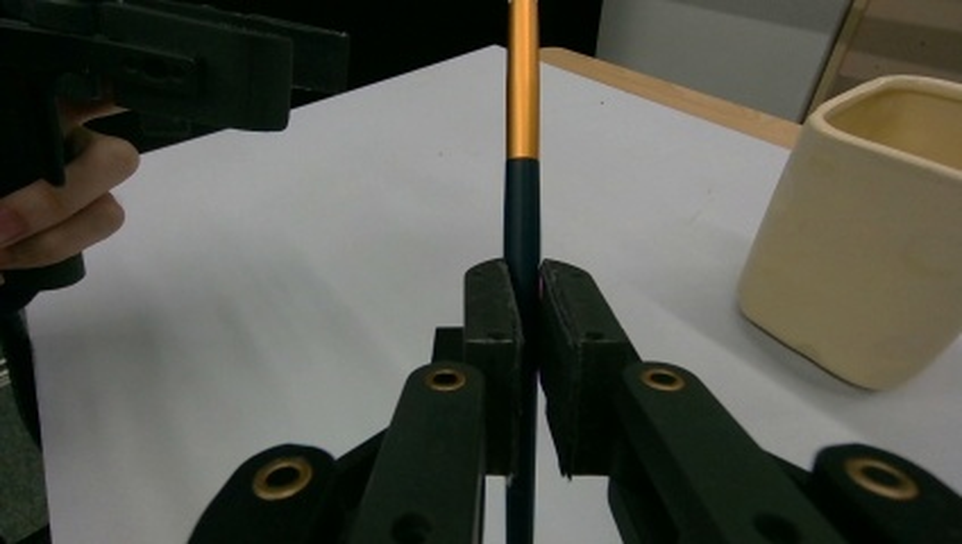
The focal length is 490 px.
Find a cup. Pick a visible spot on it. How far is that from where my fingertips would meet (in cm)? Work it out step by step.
Where the fingertips would meet: at (518, 309), depth: about 11.2 cm
Cup: at (849, 284), depth: about 19.7 cm
Ahead = object depth - fingertip depth = 19.7 - 11.2 = 8.5 cm
Right of the fingertips: about 14.1 cm
Down from the fingertips: about -0.4 cm
Total distance = sqrt(ahead^2 + right^2 + down^2) = sqrt(8.5^2 + 14.1^2 + (-0.4)^2) = 16.5 cm
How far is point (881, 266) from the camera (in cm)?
18.5
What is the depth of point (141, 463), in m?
0.210
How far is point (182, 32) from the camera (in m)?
0.112
